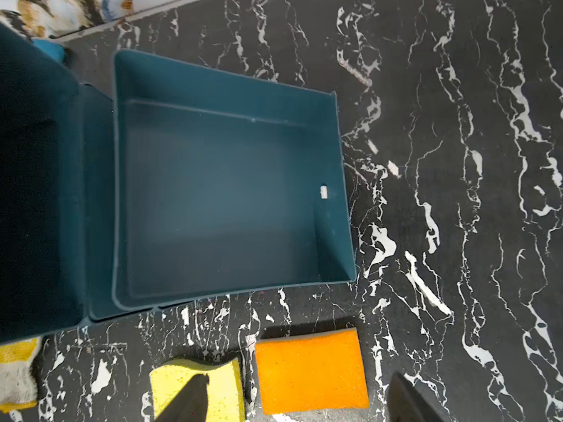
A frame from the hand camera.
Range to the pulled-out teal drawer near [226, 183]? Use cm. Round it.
28 cm.
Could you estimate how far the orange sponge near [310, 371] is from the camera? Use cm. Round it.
30 cm.
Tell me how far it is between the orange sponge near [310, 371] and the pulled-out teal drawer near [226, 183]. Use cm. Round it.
20 cm.
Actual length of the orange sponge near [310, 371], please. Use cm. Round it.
11 cm.
